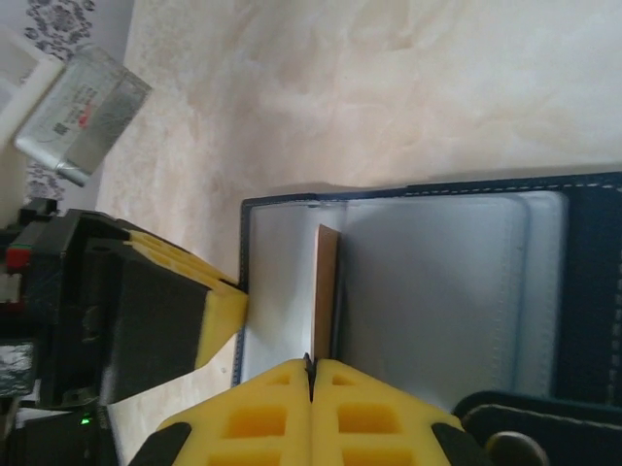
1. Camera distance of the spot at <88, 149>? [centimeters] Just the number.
13.1
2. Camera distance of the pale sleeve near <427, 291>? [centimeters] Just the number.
11.2
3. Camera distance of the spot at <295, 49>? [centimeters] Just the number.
18.3
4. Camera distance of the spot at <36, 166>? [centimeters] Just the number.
54.3
